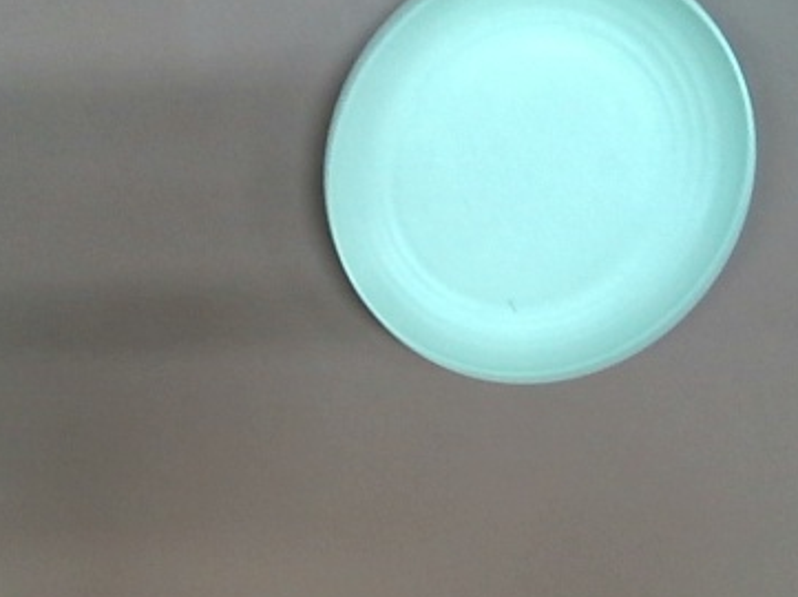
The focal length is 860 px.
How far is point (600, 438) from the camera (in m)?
0.533
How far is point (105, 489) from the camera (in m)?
0.552
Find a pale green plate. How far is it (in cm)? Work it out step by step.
Location: (540, 153)
Endpoints: (326, 164), (752, 164)
Size in pixels = 752 - 326 = 426 px
Actual size: about 22.4 cm
Depth = focal length * actual size / size in pixels = 860 * 22.4 / 426 = 45.2 cm
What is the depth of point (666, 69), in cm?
43.6
